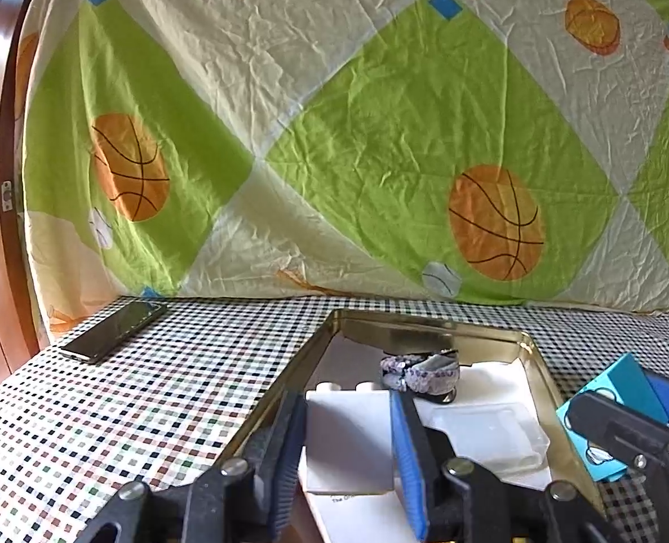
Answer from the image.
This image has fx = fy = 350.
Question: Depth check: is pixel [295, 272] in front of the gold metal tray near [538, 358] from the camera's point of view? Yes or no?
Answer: No.

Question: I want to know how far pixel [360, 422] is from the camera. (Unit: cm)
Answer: 10.9 cm.

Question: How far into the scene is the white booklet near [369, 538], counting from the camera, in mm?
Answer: 116 mm.

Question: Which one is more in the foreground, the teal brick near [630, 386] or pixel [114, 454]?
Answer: The teal brick near [630, 386].

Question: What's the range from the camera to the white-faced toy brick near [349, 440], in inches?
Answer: 4.2 in.

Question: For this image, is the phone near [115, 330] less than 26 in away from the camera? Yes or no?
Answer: Yes.

